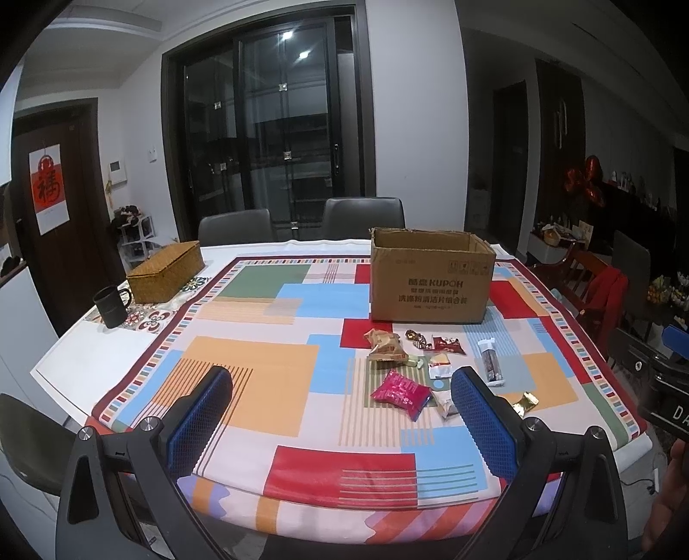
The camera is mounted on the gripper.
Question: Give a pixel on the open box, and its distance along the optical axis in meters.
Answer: column 430, row 280, 0.45 m

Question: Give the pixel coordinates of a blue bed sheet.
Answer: There isn't a blue bed sheet in this view.

